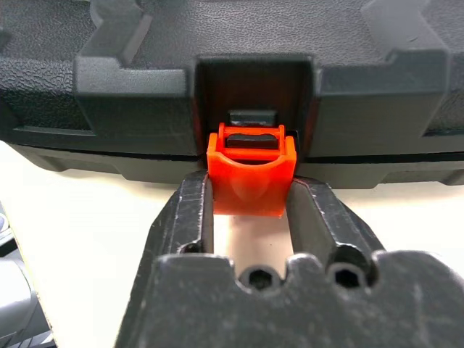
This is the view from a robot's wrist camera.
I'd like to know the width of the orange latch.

1.1 in

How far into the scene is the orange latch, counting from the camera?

3.5 in

